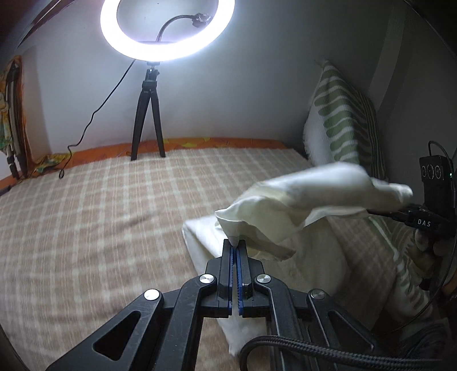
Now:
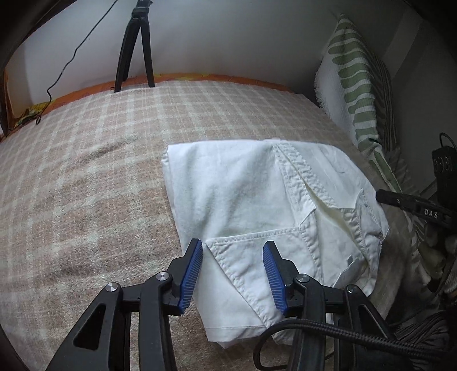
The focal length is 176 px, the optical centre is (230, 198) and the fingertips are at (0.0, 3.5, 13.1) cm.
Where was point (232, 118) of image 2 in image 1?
[231, 190]
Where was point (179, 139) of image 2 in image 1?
[192, 214]
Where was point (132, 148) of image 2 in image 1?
[157, 221]
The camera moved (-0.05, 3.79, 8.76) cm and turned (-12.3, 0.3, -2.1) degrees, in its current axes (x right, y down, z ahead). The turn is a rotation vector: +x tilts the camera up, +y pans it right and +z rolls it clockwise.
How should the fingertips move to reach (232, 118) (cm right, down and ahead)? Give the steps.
In image 1: (231, 190)
Lens distortion: too large to triangulate
Estimated depth ≈ 26.5 cm
Right of the camera ≈ 0.3 cm
Down from the camera ≈ -12.9 cm
Offset = (right, down, depth) − fingertips = (0.3, -12.9, 26.5) − (0.0, 3.5, 13.1) = (0.3, -16.4, 13.4) cm
Between the fingers? no
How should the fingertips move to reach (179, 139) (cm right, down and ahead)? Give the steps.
In image 1: (192, 214)
Lens distortion: too large to triangulate
Estimated depth ≈ 21.3 cm
Right of the camera ≈ -6.6 cm
Down from the camera ≈ -7.5 cm
Offset = (right, down, depth) − fingertips = (-6.6, -7.5, 21.3) − (0.0, 3.5, 13.1) = (-6.6, -11.0, 8.2) cm
Between the fingers? no
